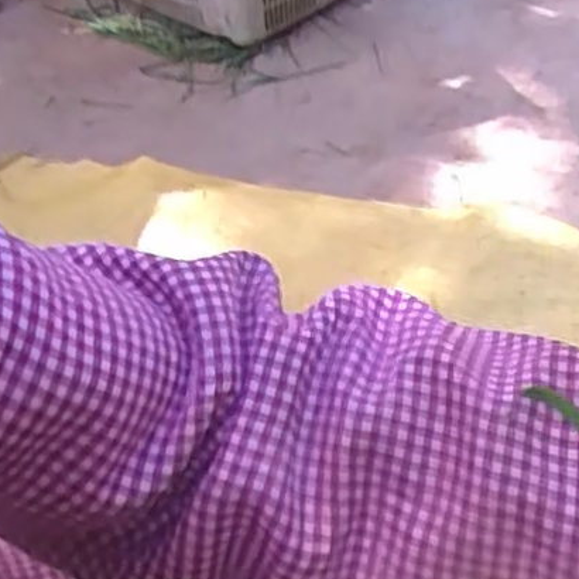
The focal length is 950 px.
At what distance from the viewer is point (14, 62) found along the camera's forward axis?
1.522 metres

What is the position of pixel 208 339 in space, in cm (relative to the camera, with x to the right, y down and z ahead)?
(-2.8, 1.7, 33.8)

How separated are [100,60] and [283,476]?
1.291 m

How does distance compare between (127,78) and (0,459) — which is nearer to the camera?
(0,459)

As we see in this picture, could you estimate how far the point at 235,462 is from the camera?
0.338 meters

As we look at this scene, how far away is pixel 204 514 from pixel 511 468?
10.7cm

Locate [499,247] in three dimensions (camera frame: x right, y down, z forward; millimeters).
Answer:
(257, -51, 1158)

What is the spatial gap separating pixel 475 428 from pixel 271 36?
4.064 ft

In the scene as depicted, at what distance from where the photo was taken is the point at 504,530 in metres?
0.329

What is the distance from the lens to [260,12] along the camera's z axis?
1.430 metres

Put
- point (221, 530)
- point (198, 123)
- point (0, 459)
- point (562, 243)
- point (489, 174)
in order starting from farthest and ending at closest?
1. point (198, 123)
2. point (489, 174)
3. point (562, 243)
4. point (221, 530)
5. point (0, 459)

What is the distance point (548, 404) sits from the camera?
32.8 cm

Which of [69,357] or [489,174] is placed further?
[489,174]

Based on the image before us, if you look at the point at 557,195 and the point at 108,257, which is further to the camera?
the point at 557,195

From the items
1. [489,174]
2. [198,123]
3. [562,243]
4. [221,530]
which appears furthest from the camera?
[198,123]

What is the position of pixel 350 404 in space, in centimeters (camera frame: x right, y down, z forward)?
(2.2, 4.1, 34.6)

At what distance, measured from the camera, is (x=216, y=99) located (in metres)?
1.401

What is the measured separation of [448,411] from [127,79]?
48.03 inches

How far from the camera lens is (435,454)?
33.8 centimetres

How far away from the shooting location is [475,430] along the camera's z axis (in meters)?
0.335

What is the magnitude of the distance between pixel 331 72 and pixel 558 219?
1.509ft

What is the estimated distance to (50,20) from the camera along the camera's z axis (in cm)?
160.1

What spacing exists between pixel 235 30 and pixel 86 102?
25.2 centimetres
